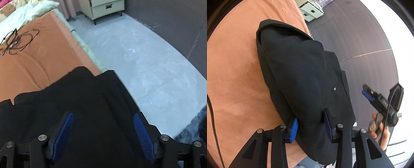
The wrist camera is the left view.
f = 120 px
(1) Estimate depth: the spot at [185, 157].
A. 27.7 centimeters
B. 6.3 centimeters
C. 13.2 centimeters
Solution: B
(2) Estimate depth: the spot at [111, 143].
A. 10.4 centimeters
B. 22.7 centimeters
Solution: B
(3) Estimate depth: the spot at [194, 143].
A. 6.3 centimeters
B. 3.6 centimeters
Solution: A
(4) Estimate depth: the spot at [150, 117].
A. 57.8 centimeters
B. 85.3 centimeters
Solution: B
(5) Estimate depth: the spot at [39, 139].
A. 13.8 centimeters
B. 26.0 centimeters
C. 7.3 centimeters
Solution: C
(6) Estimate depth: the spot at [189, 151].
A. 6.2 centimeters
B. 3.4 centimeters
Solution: A
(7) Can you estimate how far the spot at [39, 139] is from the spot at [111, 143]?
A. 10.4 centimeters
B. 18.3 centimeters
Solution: B
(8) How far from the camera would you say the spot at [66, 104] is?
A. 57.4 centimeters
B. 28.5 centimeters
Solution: B
